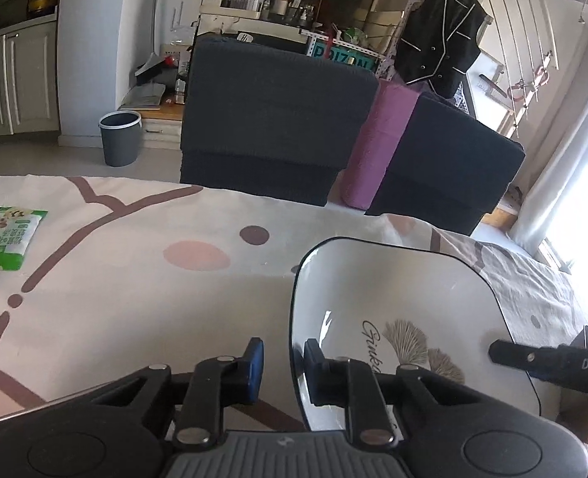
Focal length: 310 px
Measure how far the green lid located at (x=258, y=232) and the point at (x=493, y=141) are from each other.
I don't see the green lid anywhere in the frame.
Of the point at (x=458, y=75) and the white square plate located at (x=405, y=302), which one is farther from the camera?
That would be the point at (x=458, y=75).
